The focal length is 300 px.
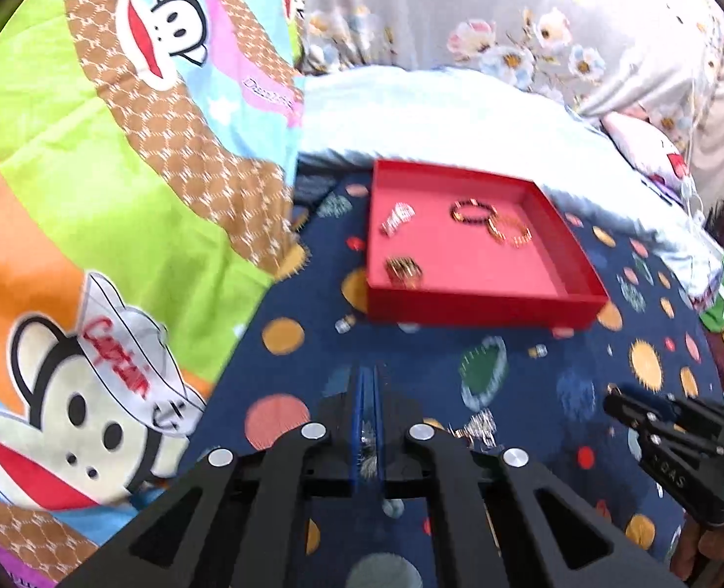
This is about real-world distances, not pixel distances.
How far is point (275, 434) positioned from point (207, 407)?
61 mm

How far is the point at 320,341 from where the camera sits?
247mm

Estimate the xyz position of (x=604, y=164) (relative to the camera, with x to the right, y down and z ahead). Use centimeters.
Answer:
(67.4, -36.2, 58.1)

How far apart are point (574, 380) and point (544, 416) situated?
0.05 metres

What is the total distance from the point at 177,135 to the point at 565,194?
57.4 cm

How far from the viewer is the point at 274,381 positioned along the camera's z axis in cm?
22.0

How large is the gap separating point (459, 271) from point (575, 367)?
15.8 cm

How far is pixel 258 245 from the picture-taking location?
347 mm

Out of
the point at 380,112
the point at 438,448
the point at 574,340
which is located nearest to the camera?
the point at 438,448

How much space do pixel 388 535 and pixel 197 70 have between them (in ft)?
1.86

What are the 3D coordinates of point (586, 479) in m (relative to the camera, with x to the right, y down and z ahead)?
(0.181, 0.151, 0.159)

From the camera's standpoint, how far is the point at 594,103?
2.459 feet

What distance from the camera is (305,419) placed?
0.661 ft

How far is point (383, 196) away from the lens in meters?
0.40

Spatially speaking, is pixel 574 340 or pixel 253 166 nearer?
pixel 574 340

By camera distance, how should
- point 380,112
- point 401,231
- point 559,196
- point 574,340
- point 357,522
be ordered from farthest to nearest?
1. point 380,112
2. point 559,196
3. point 401,231
4. point 574,340
5. point 357,522

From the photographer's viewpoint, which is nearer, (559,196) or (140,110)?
(140,110)

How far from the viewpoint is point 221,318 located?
0.29 m

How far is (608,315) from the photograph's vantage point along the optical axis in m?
0.27

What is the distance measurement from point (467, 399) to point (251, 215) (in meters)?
0.32

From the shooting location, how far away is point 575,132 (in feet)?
2.44

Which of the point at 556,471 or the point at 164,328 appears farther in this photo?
the point at 164,328

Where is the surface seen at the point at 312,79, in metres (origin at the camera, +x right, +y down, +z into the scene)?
(-0.152, -0.650, 0.740)
